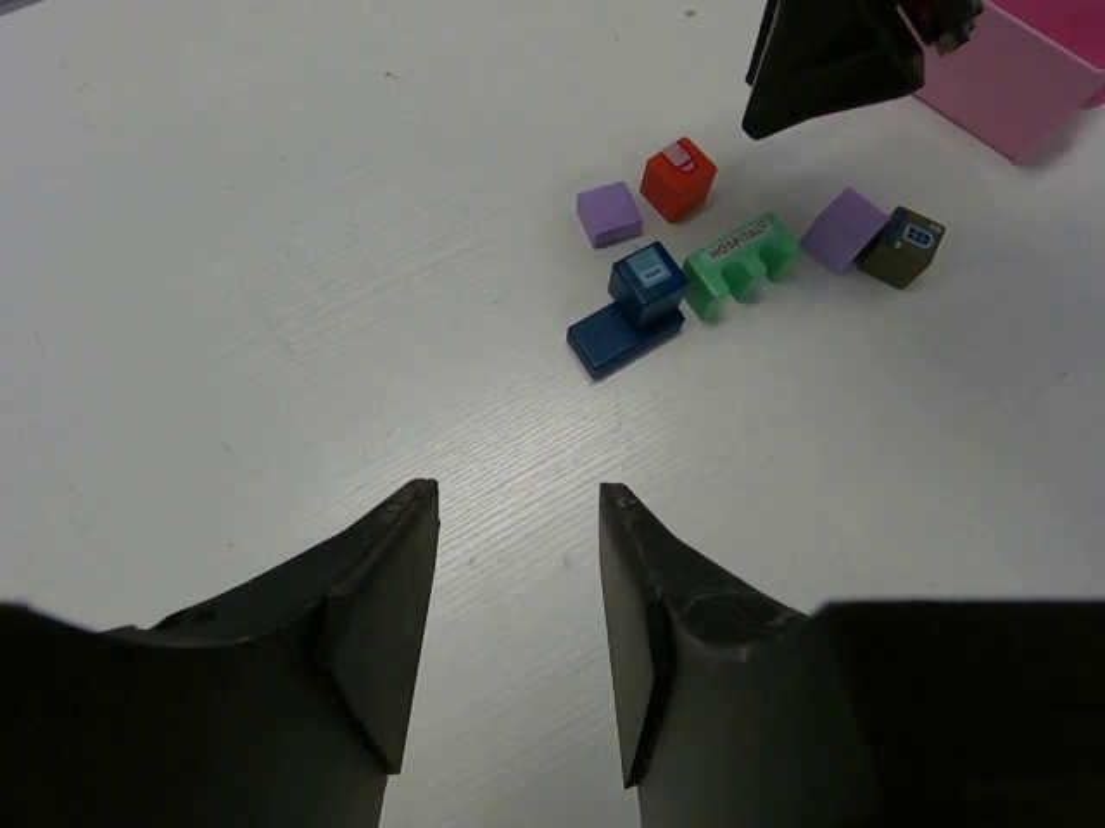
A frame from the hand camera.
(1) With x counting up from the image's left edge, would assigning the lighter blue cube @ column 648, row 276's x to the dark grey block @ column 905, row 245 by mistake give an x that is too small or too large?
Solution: Too small.
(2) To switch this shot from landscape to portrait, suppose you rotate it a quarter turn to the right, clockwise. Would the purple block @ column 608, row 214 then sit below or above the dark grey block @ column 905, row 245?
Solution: Above.
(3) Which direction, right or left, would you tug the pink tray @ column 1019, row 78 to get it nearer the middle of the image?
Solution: Left.
